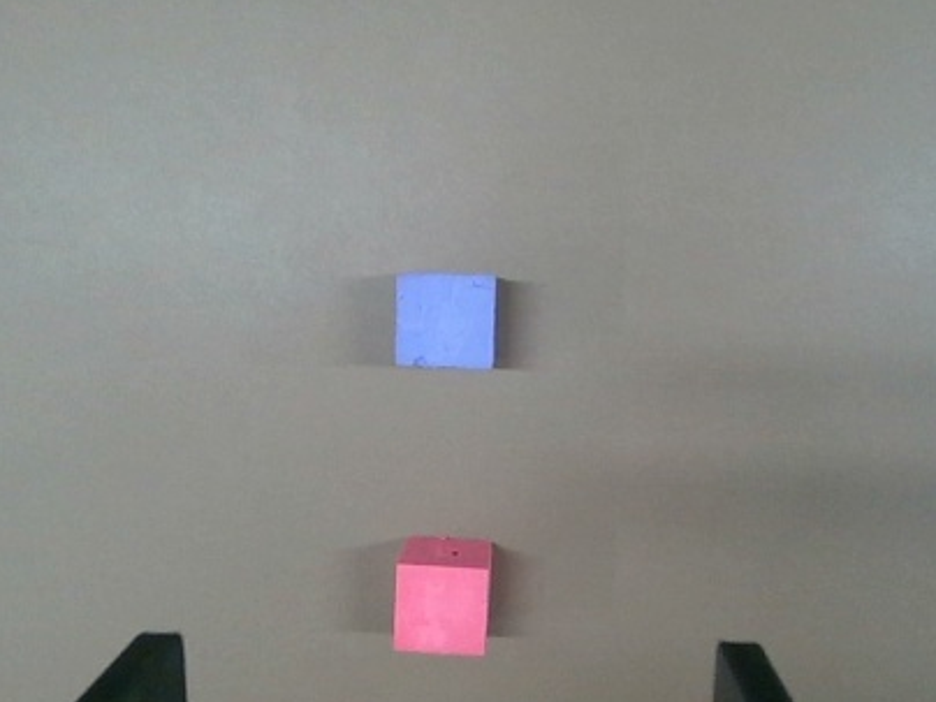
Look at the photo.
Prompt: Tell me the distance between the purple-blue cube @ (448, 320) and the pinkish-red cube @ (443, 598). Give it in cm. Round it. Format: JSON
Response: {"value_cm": 18}

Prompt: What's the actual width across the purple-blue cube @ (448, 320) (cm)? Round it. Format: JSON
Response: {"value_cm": 6}

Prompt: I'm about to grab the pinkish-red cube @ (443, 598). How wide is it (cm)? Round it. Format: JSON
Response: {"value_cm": 6}

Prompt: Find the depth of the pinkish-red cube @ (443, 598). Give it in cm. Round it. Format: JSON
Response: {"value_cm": 58}

